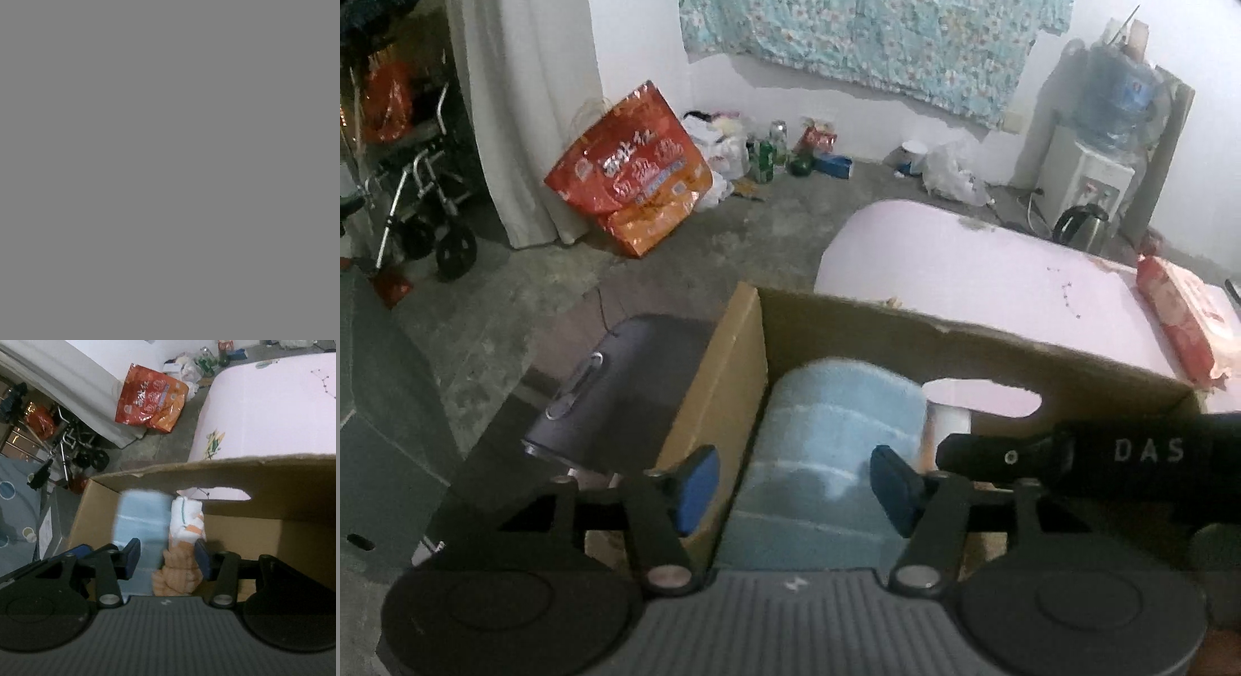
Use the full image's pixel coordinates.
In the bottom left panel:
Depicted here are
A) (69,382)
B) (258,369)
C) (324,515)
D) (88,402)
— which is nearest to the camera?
(324,515)

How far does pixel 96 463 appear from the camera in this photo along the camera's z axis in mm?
1526

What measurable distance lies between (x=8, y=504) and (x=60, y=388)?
1390 mm

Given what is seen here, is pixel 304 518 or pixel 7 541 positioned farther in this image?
pixel 7 541

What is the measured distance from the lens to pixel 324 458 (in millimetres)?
75

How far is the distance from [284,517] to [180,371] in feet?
4.430

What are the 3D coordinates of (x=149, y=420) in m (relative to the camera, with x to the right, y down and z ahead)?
(-0.115, -0.545, 1.130)

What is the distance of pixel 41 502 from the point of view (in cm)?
188.6

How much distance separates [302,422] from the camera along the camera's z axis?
0.653ft

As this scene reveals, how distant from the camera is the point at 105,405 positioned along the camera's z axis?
109.3 centimetres

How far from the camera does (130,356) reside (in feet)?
3.364

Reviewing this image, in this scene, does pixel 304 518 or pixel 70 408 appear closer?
pixel 304 518

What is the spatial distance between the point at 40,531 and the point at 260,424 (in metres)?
1.246

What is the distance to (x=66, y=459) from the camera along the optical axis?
1369mm

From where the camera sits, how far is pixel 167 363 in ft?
3.986

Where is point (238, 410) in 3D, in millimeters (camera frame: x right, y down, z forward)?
(119, -164, 286)

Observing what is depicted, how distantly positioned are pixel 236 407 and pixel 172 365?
123.0cm

